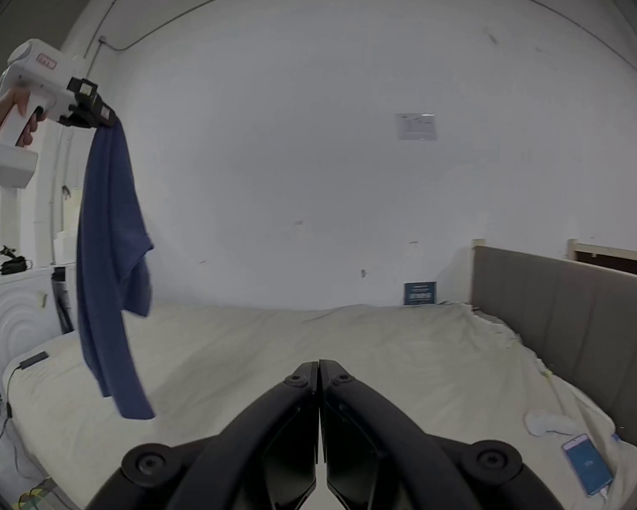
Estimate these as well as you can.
From the lens, point (347, 221) is about 124.4 cm away.
The Euclidean distance from point (506, 428) to point (443, 162) measures 121.8 cm.
Taking depth into account, point (473, 171) and point (367, 251) are 75.5 cm apart.
Point (367, 251) appears at a camera distance of 124.1 cm.
Between point (506, 428) and point (415, 134), the one that comes first in depth is point (506, 428).
